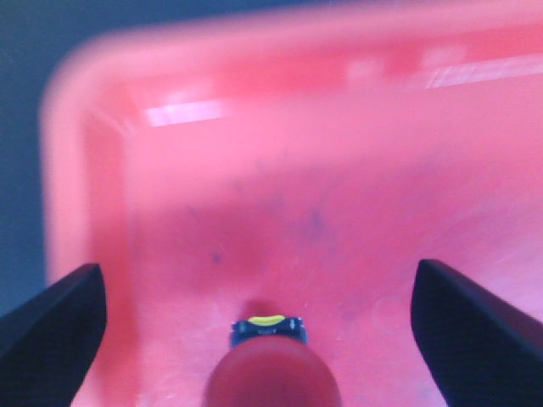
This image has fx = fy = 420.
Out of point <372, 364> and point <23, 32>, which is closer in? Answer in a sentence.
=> Checking point <372, 364> against point <23, 32>, the one with less depth is point <372, 364>.
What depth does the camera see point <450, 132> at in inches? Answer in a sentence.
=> In this image, the depth of point <450, 132> is roughly 8.8 in.
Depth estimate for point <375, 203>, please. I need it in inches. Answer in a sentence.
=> From the look of it, point <375, 203> is 8.5 in from the camera.
